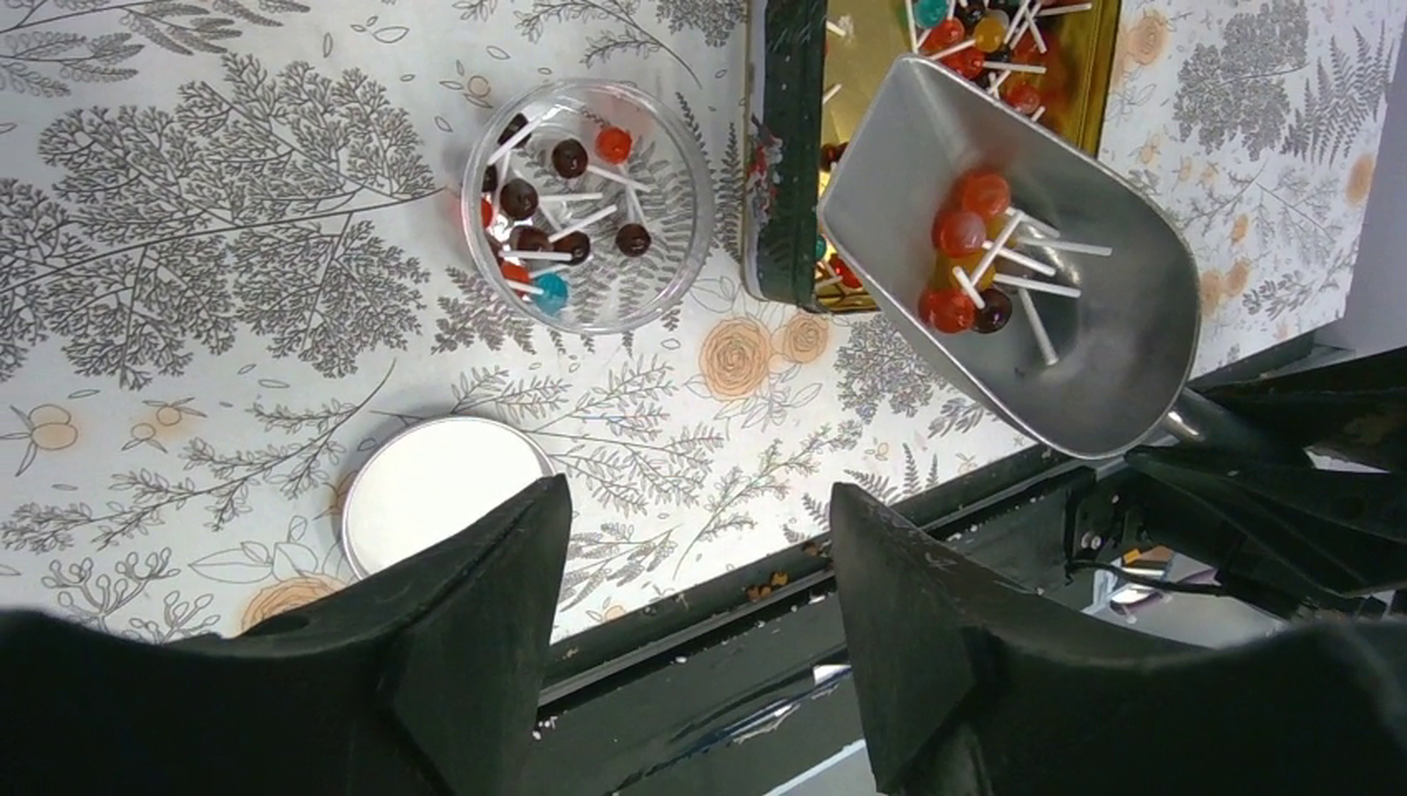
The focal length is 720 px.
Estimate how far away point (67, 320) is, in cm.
22.2
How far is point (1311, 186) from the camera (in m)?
0.561
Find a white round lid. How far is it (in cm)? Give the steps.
Pixel: (457, 463)
Edge pixels: (342, 535), (515, 431)
Apparent span = sqrt((515 - 342)^2 + (535 - 431)^2) = 202 px
Real span: about 7.7 cm
Depth = focal length * real span / apparent span = 720 * 7.7 / 202 = 27.4 cm
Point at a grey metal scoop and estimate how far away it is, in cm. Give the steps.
Pixel: (1087, 405)
Edge pixels: (945, 378), (1083, 155)
Apparent span = sqrt((1083 - 945)^2 + (378 - 155)^2) = 262 px
Real span: about 7.8 cm
Depth = focal length * real span / apparent span = 720 * 7.8 / 262 = 21.4 cm
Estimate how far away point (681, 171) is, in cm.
30.7
